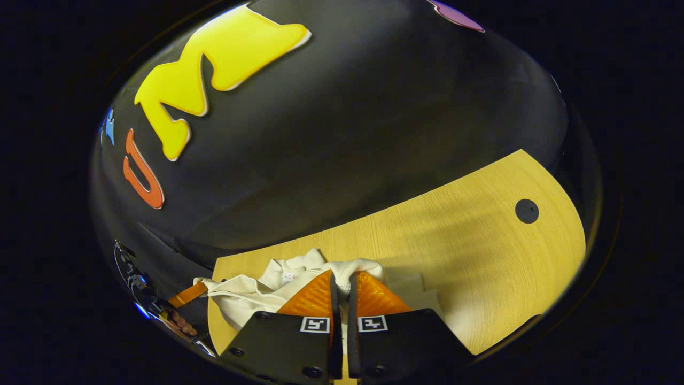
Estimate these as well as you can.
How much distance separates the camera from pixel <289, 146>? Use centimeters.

approx. 23.3cm

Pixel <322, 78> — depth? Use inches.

approx. 6.4in

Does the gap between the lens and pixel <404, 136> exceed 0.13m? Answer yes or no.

yes

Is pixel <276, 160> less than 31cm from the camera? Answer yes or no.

yes

